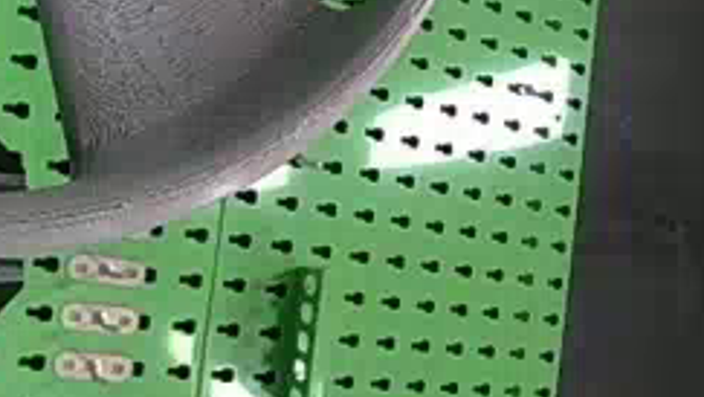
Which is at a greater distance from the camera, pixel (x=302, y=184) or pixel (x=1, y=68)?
Pixel (x=302, y=184)
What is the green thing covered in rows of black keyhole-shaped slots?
A green pegboard panel
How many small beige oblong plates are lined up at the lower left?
There are three small beige oblong plates.
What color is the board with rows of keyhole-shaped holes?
The board is green.
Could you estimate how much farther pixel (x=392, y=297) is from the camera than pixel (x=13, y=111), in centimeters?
16.7 centimeters
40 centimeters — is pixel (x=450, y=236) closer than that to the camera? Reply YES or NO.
NO
